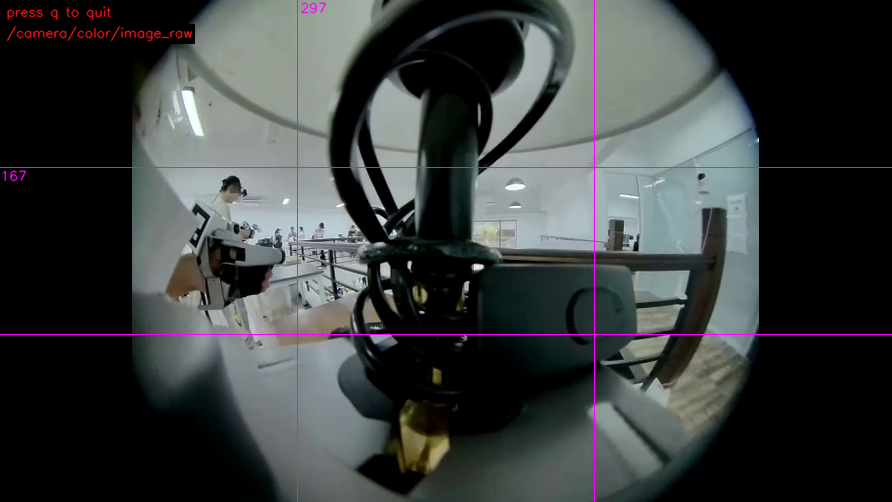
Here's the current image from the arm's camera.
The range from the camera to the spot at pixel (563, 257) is 0.473m.
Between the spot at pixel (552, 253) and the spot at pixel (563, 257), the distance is 0.049m.
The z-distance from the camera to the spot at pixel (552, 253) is 0.498m.
